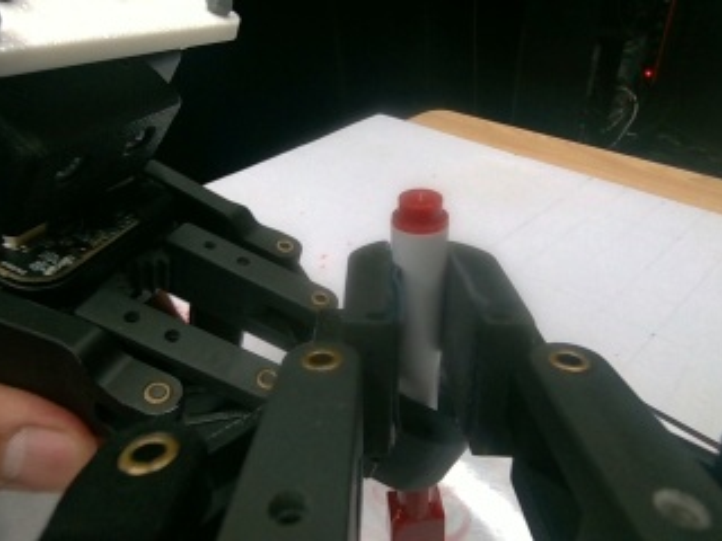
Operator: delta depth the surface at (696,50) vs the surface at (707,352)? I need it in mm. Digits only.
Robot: 1231
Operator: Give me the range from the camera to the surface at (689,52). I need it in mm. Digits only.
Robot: 1505
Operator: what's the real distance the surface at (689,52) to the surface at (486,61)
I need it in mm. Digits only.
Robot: 692
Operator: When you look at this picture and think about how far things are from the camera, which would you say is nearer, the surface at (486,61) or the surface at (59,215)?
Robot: surface at (59,215)
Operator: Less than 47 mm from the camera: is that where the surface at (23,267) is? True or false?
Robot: false
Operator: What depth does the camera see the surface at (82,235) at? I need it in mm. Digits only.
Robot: 98
